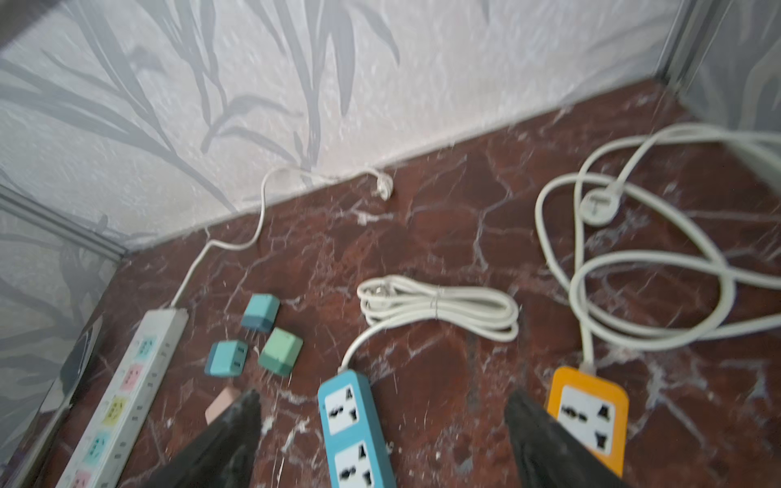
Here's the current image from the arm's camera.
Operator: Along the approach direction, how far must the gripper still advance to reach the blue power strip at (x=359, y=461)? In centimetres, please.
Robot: Around 8.2 centimetres forward.
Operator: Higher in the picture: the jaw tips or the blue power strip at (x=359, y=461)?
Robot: In the picture, the jaw tips appear higher than the blue power strip at (x=359, y=461).
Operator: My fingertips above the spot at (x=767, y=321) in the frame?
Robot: No.
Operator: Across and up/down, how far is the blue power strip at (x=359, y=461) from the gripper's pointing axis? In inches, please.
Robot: The gripper should go 0.8 inches to the left and 7.6 inches down.
